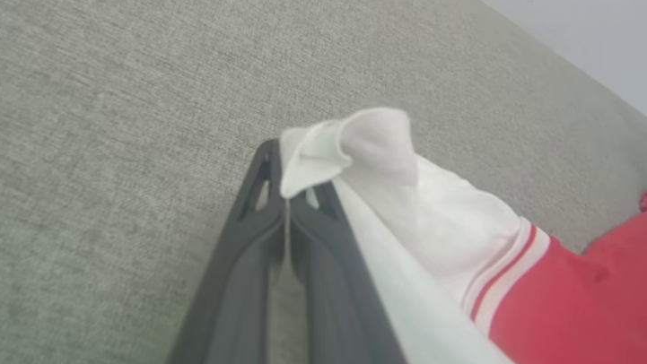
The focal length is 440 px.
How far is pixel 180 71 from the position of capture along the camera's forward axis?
161mm

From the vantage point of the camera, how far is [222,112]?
0.535ft

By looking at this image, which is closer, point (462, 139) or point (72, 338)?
point (72, 338)

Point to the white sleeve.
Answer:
[359,148]

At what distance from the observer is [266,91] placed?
179 mm

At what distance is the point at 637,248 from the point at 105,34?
0.323 metres

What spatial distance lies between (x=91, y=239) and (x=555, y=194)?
243 mm

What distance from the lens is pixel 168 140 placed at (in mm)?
147

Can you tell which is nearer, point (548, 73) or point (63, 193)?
point (63, 193)

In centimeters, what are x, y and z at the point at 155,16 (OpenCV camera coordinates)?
(-6.7, -6.6, 16.5)

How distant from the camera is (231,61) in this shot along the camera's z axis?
6.96 inches

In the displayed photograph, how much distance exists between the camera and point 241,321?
6.4cm

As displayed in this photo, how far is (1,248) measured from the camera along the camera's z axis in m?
0.111

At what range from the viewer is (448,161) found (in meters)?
0.220

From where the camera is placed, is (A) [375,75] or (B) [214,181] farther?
(A) [375,75]

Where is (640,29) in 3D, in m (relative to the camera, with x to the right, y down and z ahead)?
(0.481, -0.230, 0.645)

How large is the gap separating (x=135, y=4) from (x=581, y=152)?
300 millimetres

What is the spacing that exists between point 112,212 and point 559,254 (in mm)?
208
